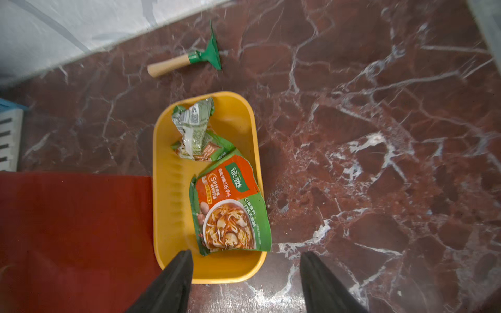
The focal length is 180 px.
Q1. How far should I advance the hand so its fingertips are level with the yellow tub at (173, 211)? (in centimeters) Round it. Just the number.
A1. 16

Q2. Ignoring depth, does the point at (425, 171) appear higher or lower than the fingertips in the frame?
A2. higher

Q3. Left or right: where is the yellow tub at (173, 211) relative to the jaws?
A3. left

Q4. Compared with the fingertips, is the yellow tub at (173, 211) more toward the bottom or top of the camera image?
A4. top

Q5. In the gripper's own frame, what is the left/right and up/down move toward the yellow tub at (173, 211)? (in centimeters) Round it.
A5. 12 left, 11 down

